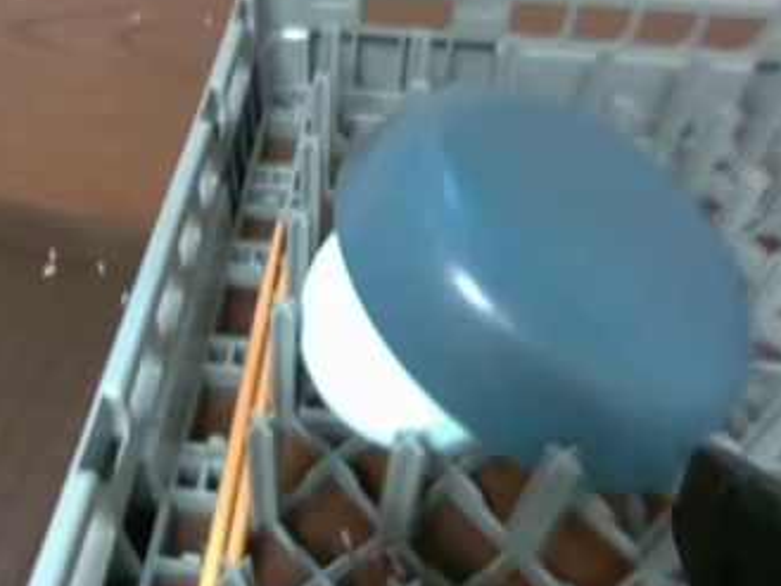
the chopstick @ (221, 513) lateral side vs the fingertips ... left
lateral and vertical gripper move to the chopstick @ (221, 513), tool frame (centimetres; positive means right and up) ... [-2.7, -16.5]
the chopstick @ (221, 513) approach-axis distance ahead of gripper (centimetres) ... 16.8
